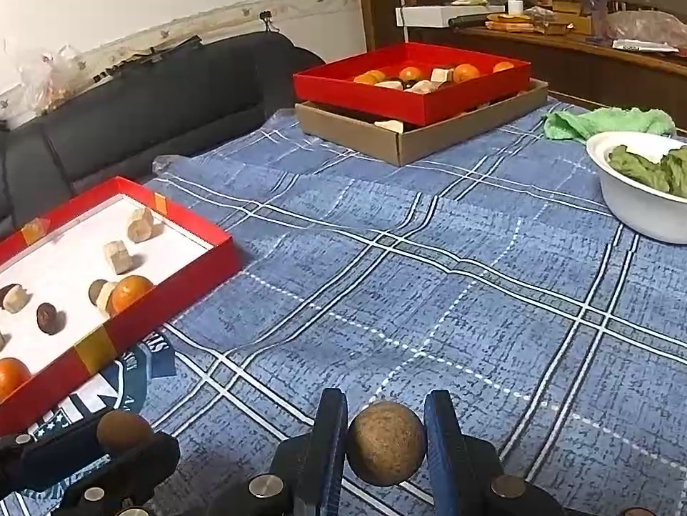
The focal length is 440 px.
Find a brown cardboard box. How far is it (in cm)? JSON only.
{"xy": [446, 134], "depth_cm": 45.4}
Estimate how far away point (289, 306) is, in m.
0.280
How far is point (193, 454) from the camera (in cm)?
19.6
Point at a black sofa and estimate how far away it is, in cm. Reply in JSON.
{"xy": [102, 134], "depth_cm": 99.3}
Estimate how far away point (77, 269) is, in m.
0.335
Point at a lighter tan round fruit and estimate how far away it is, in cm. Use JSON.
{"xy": [385, 443], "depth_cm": 10.6}
